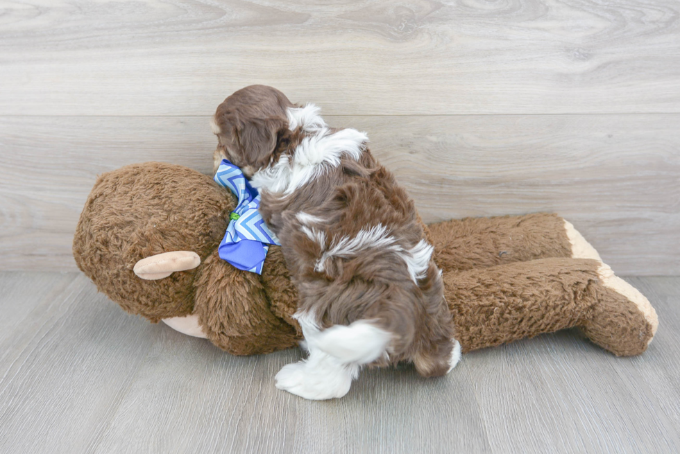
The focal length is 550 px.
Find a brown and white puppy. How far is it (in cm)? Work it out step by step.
Position in the image: (341, 243)
Edges: (260, 85), (421, 373)
Apparent span = √((421 − 260)² + (373 − 85)²) = 330 px
Physical span ≈ 29.8 cm
Distance from the camera = focal length × physical span ÷ apparent span = 550 × 29.8 ÷ 330 = 49.7 cm
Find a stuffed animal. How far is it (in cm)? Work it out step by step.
Position in the image: (256, 312)
Edges: (73, 245), (651, 308)
Apparent span = √((651 − 73)² + (308 − 245)²) = 581 px
Physical span ≈ 59.1 cm
Distance from the camera = focal length × physical span ÷ apparent span = 550 × 59.1 ÷ 581 = 55.9 cm
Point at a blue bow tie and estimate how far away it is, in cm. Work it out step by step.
Position in the image: (244, 223)
Edges: (232, 163), (252, 272)
Apparent span = √((252 − 232)² + (272 − 163)²) = 111 px
Physical span ≈ 10.6 cm
Distance from the camera = focal length × physical span ÷ apparent span = 550 × 10.6 ÷ 111 = 52.5 cm
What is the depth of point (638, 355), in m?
0.59
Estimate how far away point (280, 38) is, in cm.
61.0
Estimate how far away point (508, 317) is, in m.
0.56
